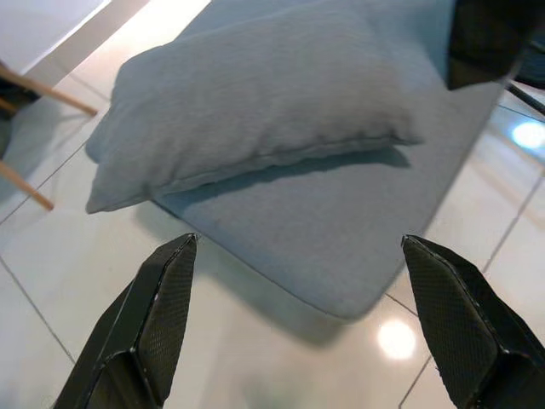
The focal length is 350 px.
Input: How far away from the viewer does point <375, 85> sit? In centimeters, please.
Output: 36.6cm.
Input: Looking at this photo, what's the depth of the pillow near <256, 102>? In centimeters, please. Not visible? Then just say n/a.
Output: 37.8cm.
